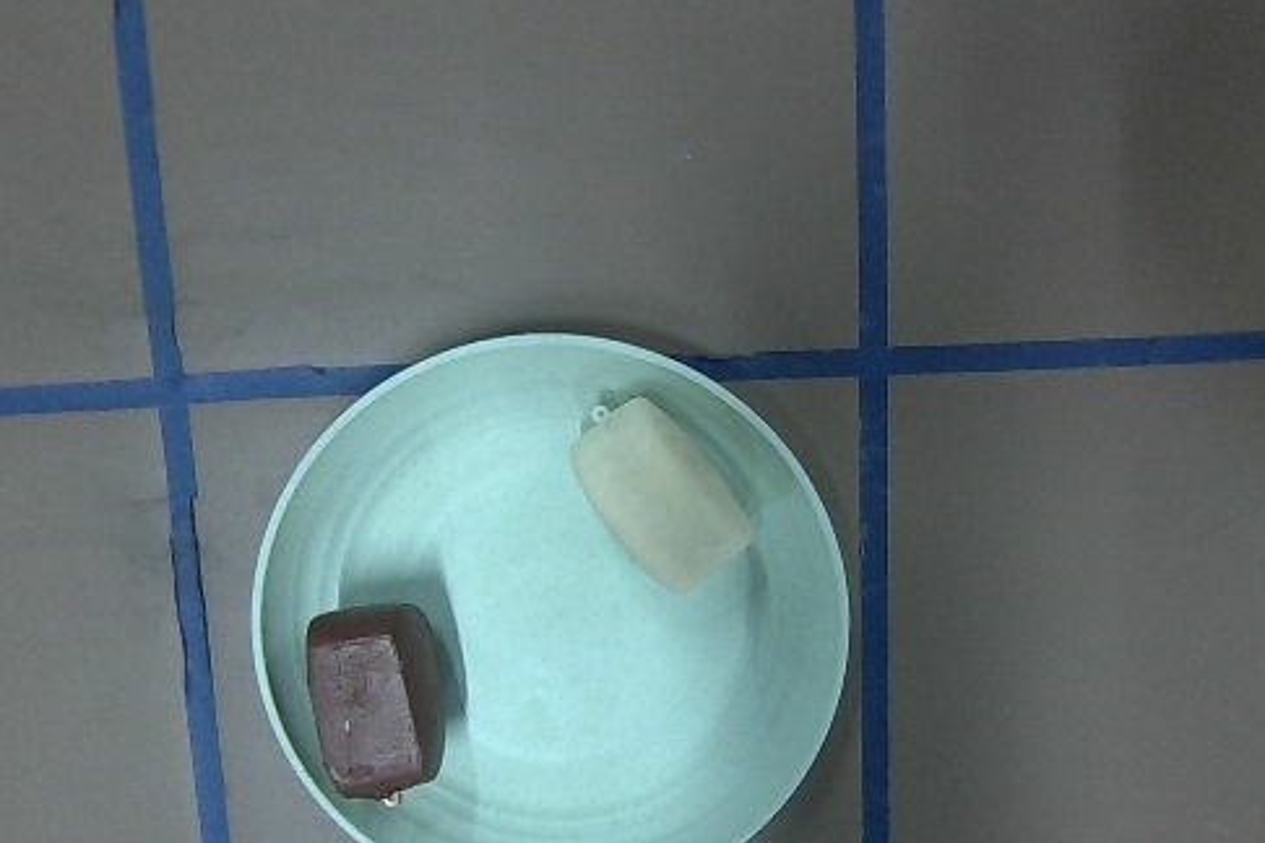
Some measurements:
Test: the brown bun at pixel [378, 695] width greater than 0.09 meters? No.
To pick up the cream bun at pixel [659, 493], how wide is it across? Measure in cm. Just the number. 4.1
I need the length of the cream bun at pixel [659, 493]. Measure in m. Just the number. 0.069
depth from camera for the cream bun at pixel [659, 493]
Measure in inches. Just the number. 15.4
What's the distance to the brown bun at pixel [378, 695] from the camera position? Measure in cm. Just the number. 38.8
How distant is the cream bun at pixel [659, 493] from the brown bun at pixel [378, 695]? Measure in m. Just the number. 0.111
